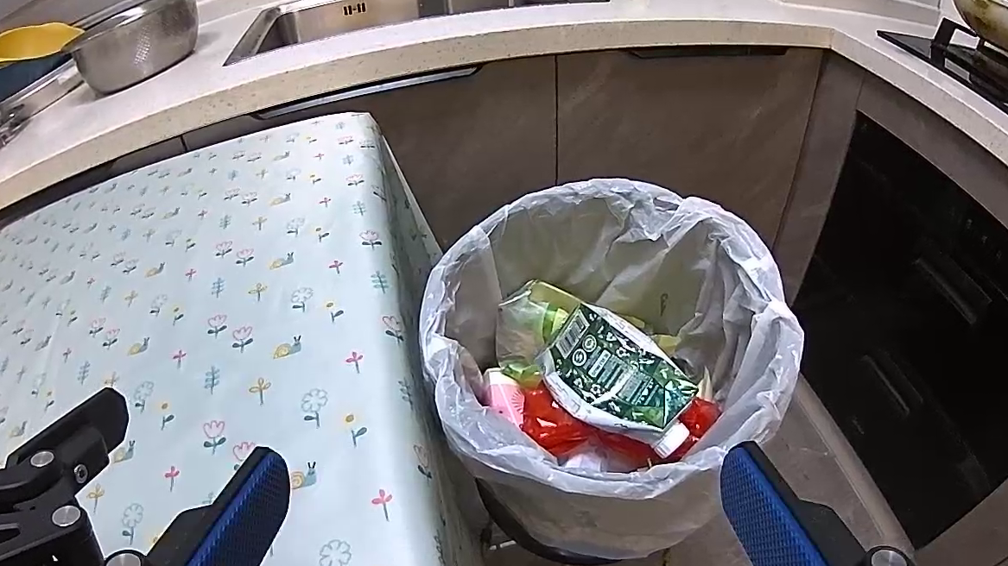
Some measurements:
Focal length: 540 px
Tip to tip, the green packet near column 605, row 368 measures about 11 centimeters.
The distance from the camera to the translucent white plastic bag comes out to 44 centimeters.
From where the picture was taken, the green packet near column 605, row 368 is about 39 centimeters away.
